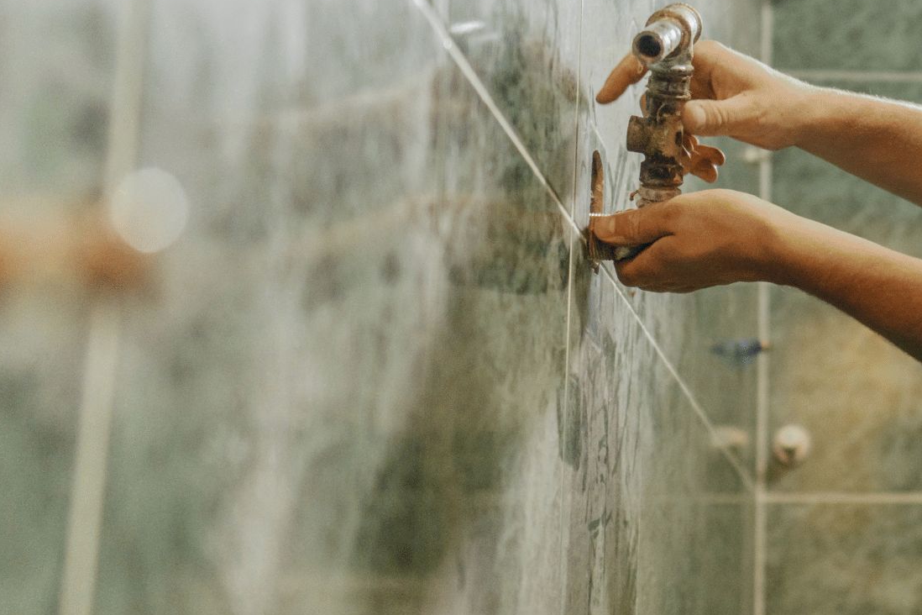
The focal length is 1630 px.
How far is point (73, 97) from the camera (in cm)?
66.3
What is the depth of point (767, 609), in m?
2.25
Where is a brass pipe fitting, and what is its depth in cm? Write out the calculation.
Pixel: (656, 119)
Edge pixels: (620, 259), (684, 3)
Span in pixels = √((684 - 620)² + (259 - 3)²) = 264 px
Actual span ≈ 17.3 cm
Distance from the camera = focal length × actual span / span in pixels = 1630 × 17.3 / 264 = 106.8 cm
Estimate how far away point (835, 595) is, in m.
2.25
